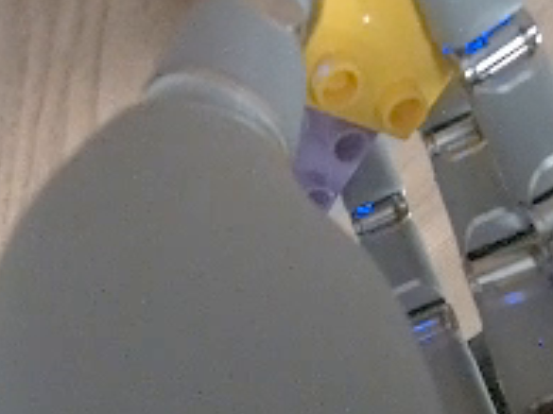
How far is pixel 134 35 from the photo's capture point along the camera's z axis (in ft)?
0.573

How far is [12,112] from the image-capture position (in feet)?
0.597

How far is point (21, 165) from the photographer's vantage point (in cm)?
19.8

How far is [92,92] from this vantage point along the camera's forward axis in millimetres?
185

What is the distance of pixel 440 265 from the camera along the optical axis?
370mm
